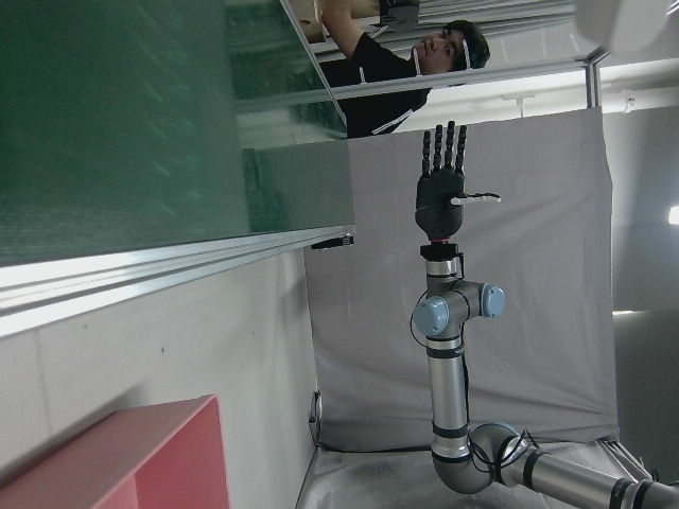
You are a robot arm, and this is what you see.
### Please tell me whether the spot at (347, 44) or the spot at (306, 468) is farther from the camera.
The spot at (347, 44).

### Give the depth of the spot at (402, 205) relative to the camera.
5.0 feet.

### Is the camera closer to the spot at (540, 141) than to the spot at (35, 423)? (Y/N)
N.

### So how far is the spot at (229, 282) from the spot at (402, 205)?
2.6 feet.

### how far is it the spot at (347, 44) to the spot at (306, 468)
4.4 feet.

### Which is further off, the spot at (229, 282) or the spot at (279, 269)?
The spot at (279, 269).

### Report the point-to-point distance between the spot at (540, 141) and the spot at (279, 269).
2.9 feet.

